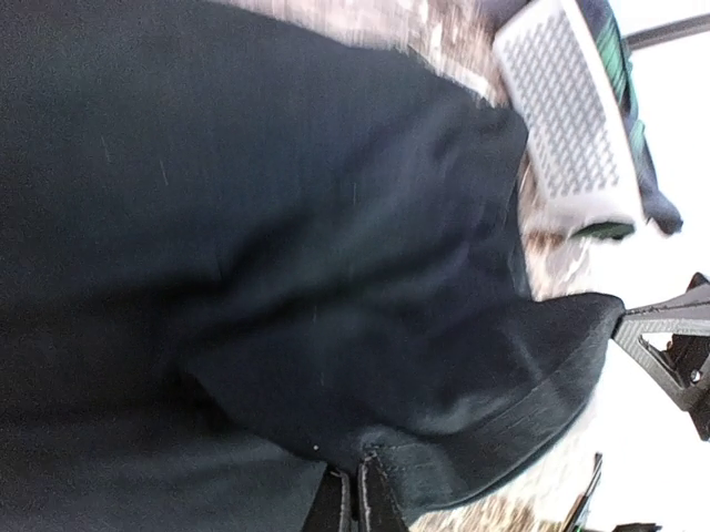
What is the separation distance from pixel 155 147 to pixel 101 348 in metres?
0.074

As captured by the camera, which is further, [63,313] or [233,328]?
[233,328]

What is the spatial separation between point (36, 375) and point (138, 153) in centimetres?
8.6

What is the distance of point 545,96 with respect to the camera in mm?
305

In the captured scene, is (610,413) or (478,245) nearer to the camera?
(478,245)

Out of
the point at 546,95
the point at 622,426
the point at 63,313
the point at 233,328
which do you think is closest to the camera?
the point at 63,313

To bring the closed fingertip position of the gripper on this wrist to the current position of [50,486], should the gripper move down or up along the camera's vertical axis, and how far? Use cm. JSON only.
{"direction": "down", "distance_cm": 2.0}

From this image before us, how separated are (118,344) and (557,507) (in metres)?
0.521

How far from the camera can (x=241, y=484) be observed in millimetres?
128

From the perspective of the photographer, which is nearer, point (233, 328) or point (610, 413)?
point (233, 328)

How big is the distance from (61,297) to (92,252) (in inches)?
0.76

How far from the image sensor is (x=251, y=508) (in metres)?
0.129

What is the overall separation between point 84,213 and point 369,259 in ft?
0.407

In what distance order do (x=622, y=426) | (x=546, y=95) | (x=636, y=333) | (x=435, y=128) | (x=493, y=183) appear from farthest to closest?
(x=622, y=426) > (x=546, y=95) > (x=493, y=183) > (x=435, y=128) > (x=636, y=333)

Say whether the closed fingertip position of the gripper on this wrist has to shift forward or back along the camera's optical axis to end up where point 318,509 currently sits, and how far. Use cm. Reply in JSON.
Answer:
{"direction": "back", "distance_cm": 2.7}

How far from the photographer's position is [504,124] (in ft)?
0.850

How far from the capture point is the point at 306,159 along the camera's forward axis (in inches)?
6.45

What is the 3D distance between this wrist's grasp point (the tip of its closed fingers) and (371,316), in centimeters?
8.4

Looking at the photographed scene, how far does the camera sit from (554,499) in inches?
14.24

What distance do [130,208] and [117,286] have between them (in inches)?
1.09

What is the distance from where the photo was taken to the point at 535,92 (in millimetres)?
312

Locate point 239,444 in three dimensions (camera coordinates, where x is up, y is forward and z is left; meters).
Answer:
(-0.067, 0.129, 0.040)

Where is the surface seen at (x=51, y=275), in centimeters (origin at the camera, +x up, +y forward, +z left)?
(-0.3, 10.2, 9.9)

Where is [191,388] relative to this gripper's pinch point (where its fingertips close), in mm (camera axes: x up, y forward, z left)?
(9, 35, 59)

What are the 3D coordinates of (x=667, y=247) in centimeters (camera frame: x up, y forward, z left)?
(3.1, 45.4, -51.2)

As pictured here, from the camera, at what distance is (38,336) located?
0.320 feet

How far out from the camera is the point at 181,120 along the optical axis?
127mm
